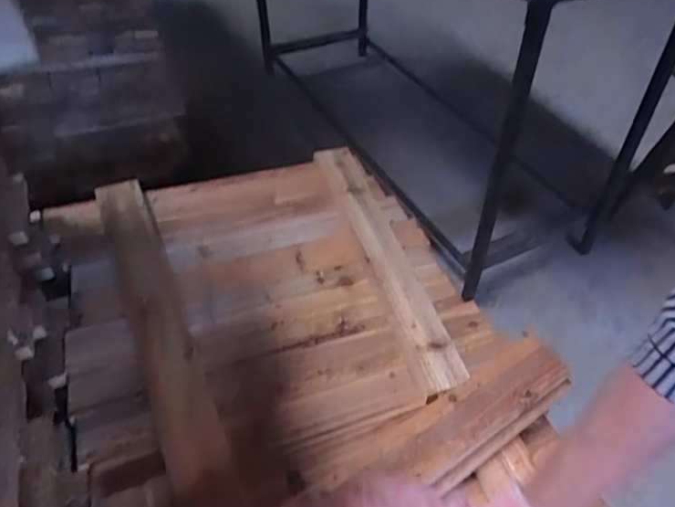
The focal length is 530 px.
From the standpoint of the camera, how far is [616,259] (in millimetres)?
1345

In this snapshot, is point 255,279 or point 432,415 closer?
point 432,415

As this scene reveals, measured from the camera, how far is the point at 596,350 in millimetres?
1134

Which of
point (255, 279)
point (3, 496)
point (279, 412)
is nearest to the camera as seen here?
point (3, 496)

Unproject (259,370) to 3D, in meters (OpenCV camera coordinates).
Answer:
(-0.094, 0.143, 0.657)

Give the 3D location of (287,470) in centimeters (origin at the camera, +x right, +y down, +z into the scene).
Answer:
(-5.2, 23.1, 56.5)

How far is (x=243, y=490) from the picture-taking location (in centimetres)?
54.7

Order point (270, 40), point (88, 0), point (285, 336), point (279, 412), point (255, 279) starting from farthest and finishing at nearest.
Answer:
point (270, 40), point (88, 0), point (255, 279), point (285, 336), point (279, 412)

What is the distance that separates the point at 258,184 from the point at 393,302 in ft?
1.15

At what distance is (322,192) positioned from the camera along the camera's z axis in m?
0.91

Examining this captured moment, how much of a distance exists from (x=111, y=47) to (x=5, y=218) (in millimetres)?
655

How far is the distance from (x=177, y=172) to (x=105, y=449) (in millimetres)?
980

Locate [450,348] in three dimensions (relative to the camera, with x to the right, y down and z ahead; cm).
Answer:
(14.2, 12.0, 65.4)

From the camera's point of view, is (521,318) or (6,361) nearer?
(6,361)

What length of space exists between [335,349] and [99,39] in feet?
3.07

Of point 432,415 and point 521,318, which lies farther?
point 521,318

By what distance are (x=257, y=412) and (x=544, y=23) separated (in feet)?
2.11

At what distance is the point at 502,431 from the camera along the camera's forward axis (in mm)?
550

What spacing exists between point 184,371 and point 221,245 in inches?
9.01

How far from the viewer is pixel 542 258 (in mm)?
1323

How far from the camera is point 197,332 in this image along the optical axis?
70.1 centimetres

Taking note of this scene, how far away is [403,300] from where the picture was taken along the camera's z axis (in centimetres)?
70.7

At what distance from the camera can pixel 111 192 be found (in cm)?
86.8
